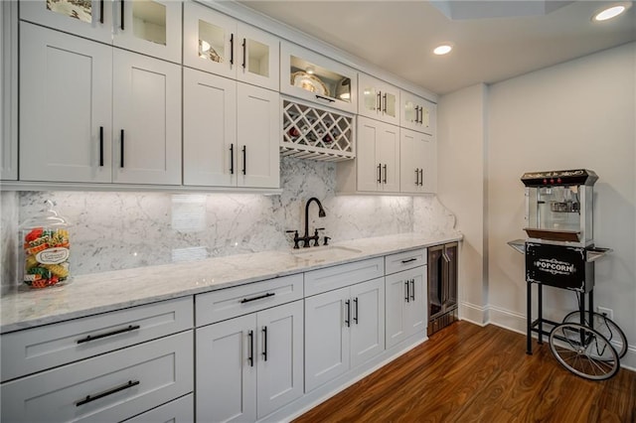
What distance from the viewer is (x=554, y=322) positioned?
8.69ft

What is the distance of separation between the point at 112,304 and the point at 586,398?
3.05 metres

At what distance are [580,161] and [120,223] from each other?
383 centimetres

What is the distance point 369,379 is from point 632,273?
7.80ft

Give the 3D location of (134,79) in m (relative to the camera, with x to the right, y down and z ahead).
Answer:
(-1.02, -0.74, 1.57)

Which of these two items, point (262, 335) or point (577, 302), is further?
point (577, 302)

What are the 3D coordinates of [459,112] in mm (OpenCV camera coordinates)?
(1690, -1180, 3365)

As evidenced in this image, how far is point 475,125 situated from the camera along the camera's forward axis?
127 inches

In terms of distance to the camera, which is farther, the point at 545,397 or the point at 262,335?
the point at 545,397

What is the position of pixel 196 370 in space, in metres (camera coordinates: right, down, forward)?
(-0.63, 0.83, 1.46)

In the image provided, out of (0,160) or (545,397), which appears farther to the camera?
(545,397)

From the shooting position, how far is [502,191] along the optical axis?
312 cm

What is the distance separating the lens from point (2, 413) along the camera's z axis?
3.44ft

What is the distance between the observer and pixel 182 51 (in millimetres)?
1718

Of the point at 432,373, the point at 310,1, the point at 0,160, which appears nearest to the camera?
the point at 0,160

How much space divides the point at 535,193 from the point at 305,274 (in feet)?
7.47

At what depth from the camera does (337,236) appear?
2.99 meters

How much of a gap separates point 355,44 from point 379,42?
0.20m

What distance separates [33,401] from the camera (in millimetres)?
1104

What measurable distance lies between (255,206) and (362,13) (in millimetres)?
1636

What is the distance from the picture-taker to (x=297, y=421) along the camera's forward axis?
1834mm

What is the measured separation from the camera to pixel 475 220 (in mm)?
3203

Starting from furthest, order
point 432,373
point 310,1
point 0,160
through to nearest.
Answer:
point 432,373 > point 310,1 > point 0,160
